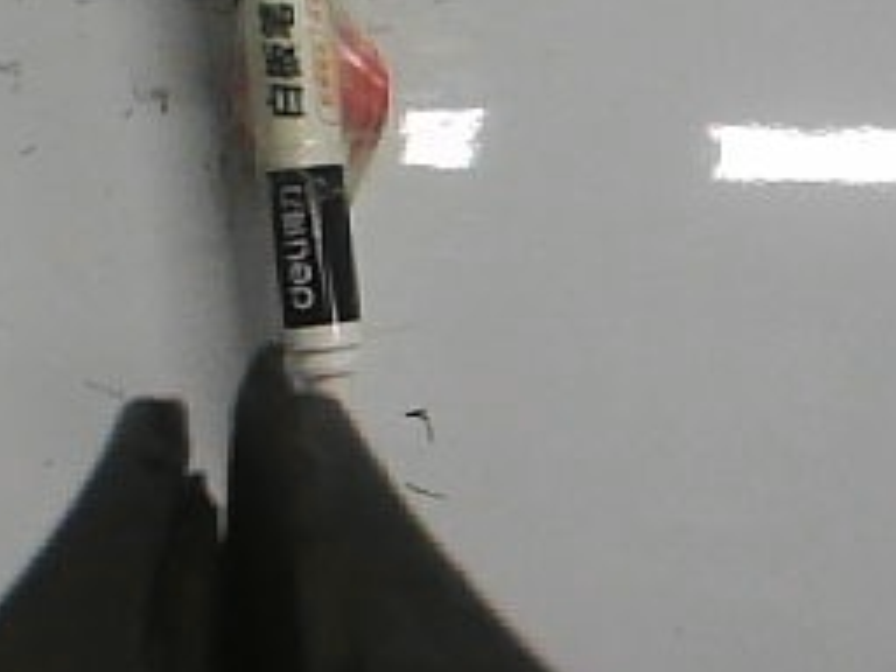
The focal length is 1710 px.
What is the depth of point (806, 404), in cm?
32.4
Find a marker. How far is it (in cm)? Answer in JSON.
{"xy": [313, 75], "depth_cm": 30.3}
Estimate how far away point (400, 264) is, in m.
0.33
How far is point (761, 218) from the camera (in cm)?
32.6
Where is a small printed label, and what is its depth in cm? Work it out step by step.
Location: (313, 239)
Endpoints: (305, 171), (322, 324)
Size in the image = sqrt((322 - 305)^2 + (324 - 171)^2) = 154 px
True size: about 2.7 cm
Distance = focal length * true size / size in the image = 1710 * 2.7 / 154 = 30.0 cm
